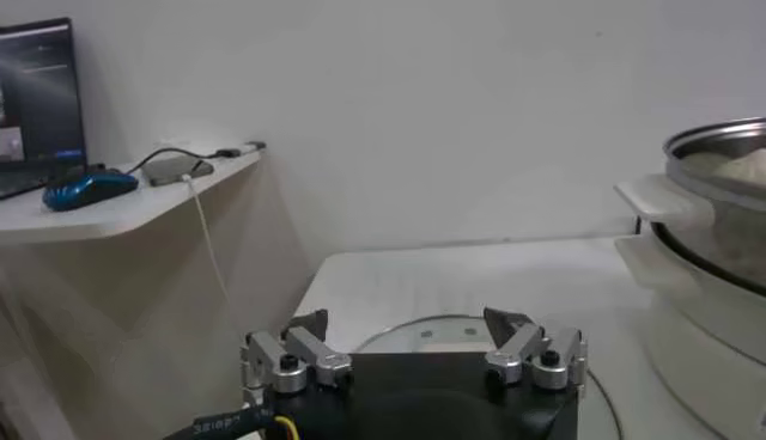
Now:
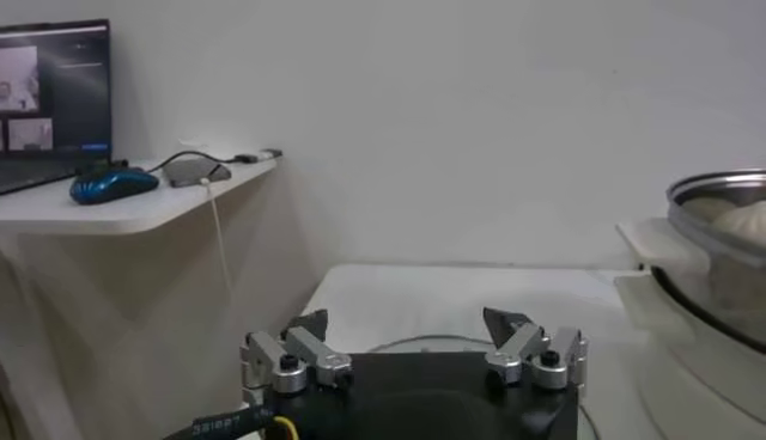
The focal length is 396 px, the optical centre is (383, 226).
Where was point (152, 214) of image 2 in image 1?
[133, 214]
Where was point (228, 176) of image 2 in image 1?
[210, 171]
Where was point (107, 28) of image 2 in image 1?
[69, 27]
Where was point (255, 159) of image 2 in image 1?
[238, 153]
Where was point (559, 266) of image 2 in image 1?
[555, 236]
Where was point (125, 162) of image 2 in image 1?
[101, 165]
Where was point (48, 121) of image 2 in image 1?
[16, 130]
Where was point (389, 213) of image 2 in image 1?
[380, 197]
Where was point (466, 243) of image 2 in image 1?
[460, 221]
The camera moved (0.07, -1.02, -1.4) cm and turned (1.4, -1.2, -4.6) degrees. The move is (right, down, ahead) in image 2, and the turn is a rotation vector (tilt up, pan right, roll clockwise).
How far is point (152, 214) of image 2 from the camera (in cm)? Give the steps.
In image 1: (133, 214)
Lens distortion: small
Corrected for the turn = (133, 214) rotated by (-1.4, 1.2, 4.6) degrees = (146, 204)
Parallax in y = 204 - 214 = -10 px
Pixels from centre = 204 - 226 = -22 px
Depth = (focal length * move down - pixels from centre * move ahead) / parallax = (396 * (-1.02) - (-22) * (-1.4)) / (-10) = (-403.92 - 30.8) / (-10) = -434.72 / (-10) = 43.5 cm
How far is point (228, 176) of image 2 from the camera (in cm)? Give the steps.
In image 1: (210, 171)
Lens distortion: small
Corrected for the turn = (210, 171) rotated by (-1.4, 1.2, 4.6) degrees = (225, 168)
Parallax in y = 168 - 176 = -8 px, too small to triangulate
Estimated depth: about 57.6 cm
